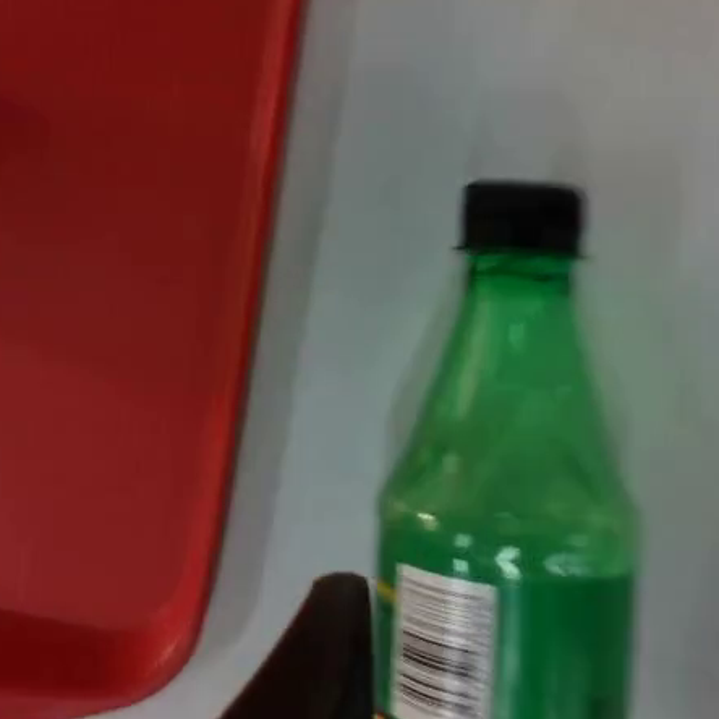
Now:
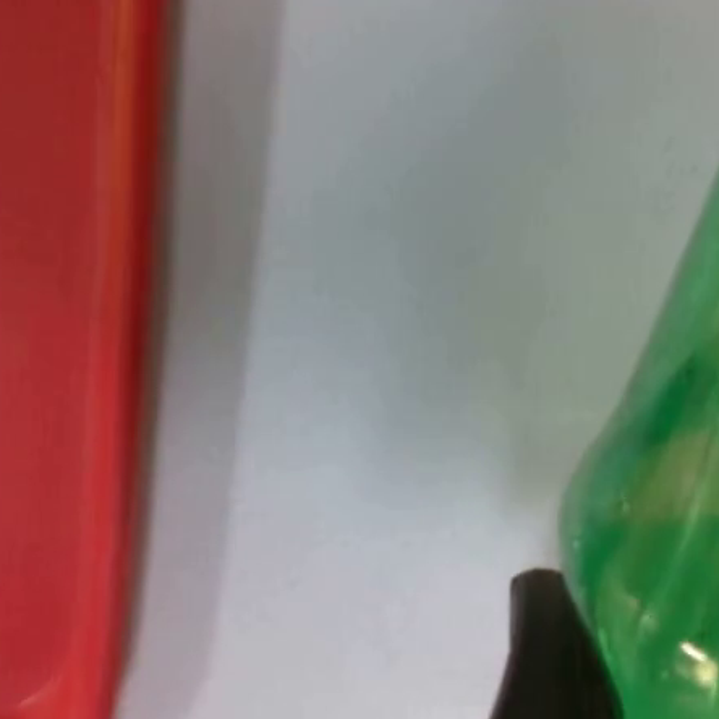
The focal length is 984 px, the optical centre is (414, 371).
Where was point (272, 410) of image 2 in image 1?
[296, 453]
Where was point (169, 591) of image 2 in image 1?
[229, 563]
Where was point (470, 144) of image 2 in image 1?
[409, 309]
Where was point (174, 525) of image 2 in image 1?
[235, 522]
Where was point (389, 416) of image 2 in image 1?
[362, 458]
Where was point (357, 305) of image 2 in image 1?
[346, 394]
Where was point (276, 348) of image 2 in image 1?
[300, 417]
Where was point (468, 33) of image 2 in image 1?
[408, 253]
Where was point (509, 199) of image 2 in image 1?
[429, 338]
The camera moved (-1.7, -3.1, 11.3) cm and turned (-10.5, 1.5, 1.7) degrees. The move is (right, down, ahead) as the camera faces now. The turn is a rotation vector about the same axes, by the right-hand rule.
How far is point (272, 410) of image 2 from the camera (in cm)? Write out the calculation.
Same point in image 1: (296, 453)
Lens distortion: small
With the camera's turn undone = (296, 453) rotated by (10.5, -1.5, -1.7) degrees = (269, 276)
Shift in y = 276 − 410 = -134 px
Pixels from centre = 276 − 371 = -95 px
Depth = (focal length × move down − pixels from centre × move ahead) / shift = (984 × (-3.1) − (-95) × 11.3) / (-134) = (-3050.4 − (-1073.5)) / (-134) = -1976.9 / (-134) = 14.8 cm
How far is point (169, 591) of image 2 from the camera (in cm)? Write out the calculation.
Same point in image 1: (229, 563)
Lens distortion: small
With the camera's turn undone = (229, 563) rotated by (10.5, -1.5, -1.7) degrees = (209, 386)
Shift in y = 386 − 591 = -205 px
Pixels from centre = 386 − 371 = 15 px
Depth = (focal length × move down − pixels from centre × move ahead) / shift = (984 × (-3.1) − 15 × 11.3) / (-205) = (-3050.4 − 169.5) / (-205) = -3219.9 / (-205) = 15.7 cm
